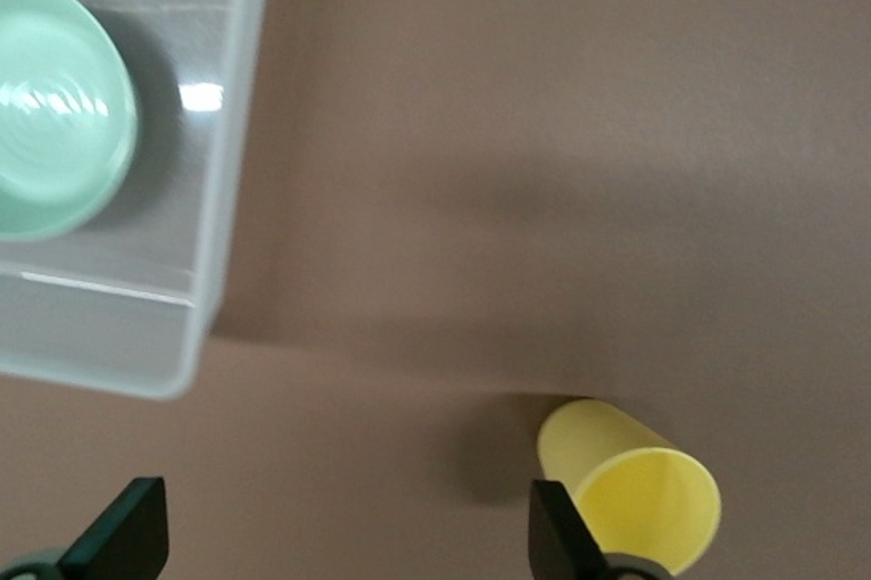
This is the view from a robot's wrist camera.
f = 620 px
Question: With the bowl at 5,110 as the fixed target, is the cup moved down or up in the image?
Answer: up

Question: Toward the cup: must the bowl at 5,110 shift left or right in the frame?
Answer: right

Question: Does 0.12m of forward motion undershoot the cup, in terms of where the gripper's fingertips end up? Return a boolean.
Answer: true

